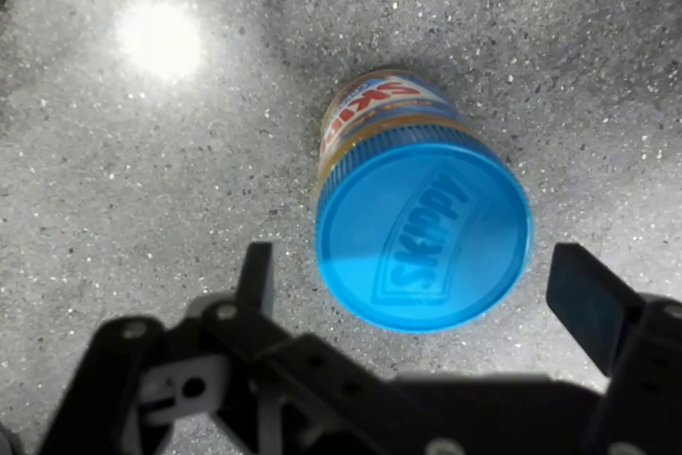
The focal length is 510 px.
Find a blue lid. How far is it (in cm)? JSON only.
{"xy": [425, 219], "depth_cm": 16.3}
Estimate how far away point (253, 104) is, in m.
0.28
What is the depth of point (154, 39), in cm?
27.0
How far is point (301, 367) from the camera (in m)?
0.09
